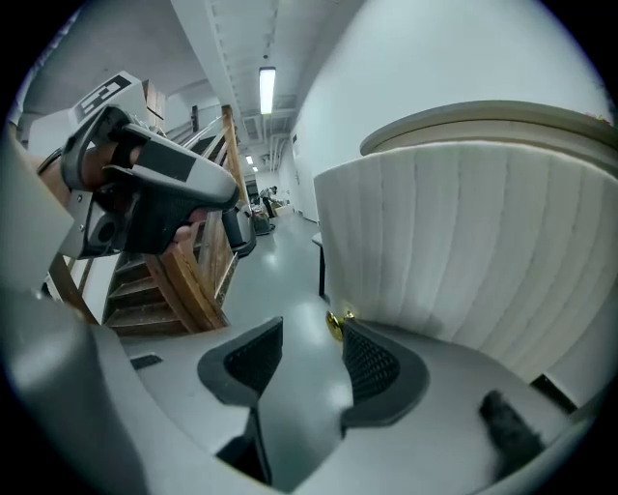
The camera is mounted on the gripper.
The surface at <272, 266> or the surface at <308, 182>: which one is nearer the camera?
The surface at <272, 266>
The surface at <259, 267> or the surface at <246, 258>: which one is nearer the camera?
The surface at <259, 267>
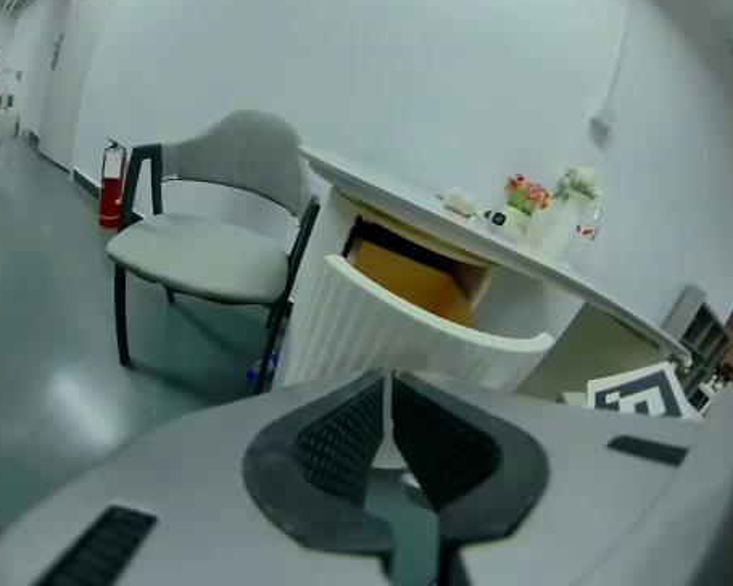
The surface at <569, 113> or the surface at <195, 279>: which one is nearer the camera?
The surface at <195, 279>
